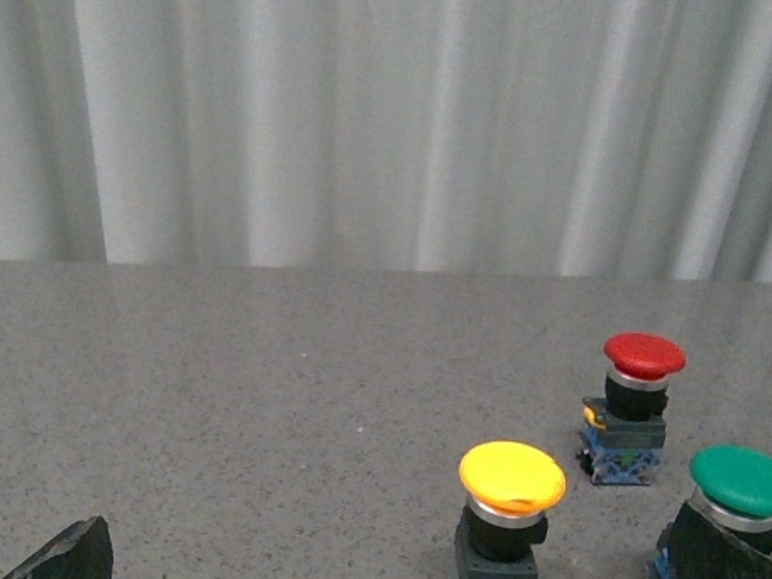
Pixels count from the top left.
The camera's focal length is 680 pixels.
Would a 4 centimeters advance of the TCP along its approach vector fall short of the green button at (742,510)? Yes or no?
yes

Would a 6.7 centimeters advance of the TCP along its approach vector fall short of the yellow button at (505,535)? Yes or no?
yes

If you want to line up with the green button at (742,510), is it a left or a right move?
right

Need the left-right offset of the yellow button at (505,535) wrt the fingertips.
6.1 centimeters to the right

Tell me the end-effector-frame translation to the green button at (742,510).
14.2 centimeters to the right, 8.6 centimeters down, 10.7 centimeters forward

